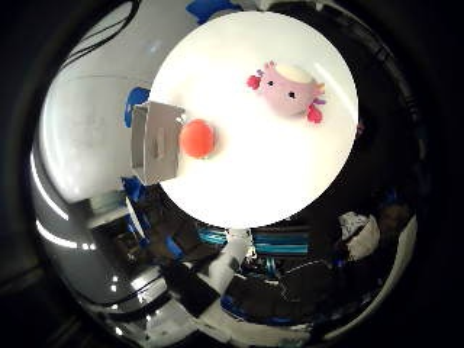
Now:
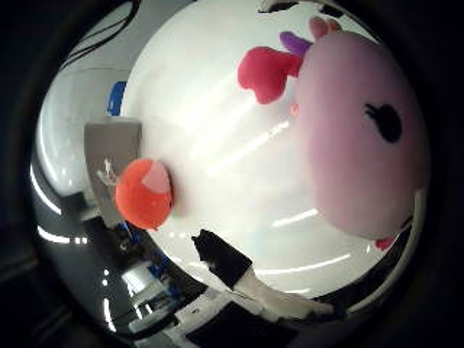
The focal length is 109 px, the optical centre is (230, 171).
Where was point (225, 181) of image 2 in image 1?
[242, 122]
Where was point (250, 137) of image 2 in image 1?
[250, 104]
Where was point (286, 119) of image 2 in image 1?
[261, 96]
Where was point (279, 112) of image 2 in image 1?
[258, 95]
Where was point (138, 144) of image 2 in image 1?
[180, 123]
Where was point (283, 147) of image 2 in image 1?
[261, 105]
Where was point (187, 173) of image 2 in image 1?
[222, 125]
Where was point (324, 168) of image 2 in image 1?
[264, 97]
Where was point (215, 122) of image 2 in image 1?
[236, 101]
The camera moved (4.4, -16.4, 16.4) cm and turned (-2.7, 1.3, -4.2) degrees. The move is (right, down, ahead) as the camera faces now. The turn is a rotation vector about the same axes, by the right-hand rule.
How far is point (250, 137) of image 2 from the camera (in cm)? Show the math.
In image 1: (250, 104)
Lens distortion: too large to triangulate
Depth ≈ 10.5 cm
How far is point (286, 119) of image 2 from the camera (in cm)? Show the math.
In image 1: (261, 96)
Lens distortion: too large to triangulate
Depth ≈ 8.5 cm
